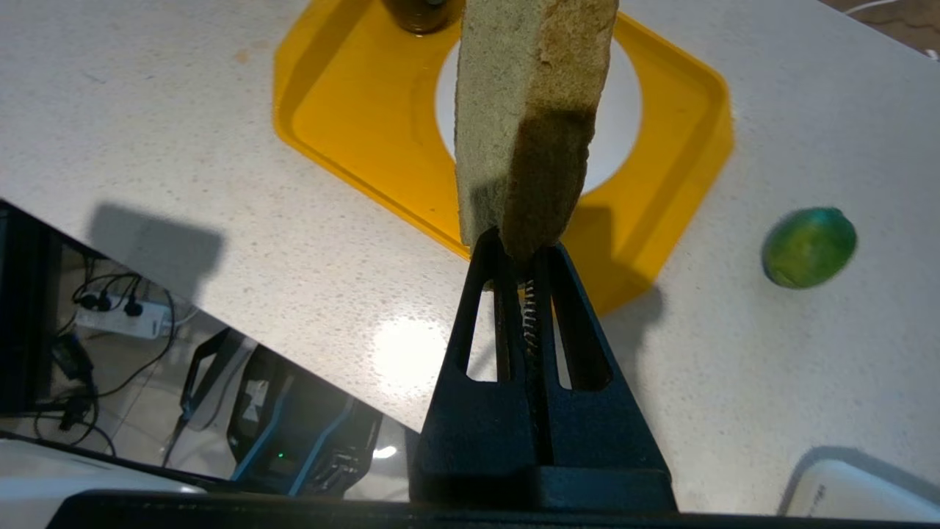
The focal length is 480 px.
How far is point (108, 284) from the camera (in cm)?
122.4
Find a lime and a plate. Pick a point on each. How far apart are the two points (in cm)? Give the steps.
Lime: at (810, 247), depth ≈ 42.3 cm
Plate: at (621, 124), depth ≈ 46.6 cm
Difference in the image plane ≈ 19.9 cm
Depth difference = 46.6 - 42.3 = 4.3 cm
Distance = sqrt(difference in the image plane^2 + depth difference^2) = sqrt(19.9^2 + 4.3^2) = 20.4 cm
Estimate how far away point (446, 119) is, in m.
0.462
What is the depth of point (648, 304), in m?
0.475
